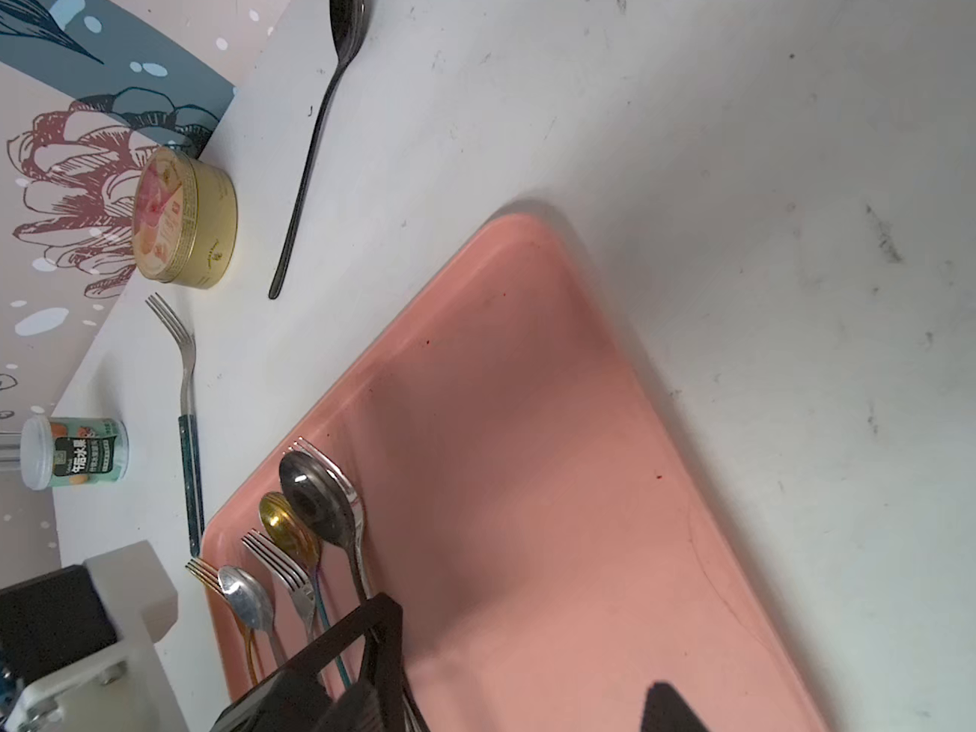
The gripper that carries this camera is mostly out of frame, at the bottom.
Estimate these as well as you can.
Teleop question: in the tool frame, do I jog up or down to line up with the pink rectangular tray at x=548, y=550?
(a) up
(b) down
b
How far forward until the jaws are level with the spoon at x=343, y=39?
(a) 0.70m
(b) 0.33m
b
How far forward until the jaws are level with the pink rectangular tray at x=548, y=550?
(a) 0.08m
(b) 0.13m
b
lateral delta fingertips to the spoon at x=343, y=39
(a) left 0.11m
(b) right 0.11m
a
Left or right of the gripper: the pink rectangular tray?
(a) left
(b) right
b
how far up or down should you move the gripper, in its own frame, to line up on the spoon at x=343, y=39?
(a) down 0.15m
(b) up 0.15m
b
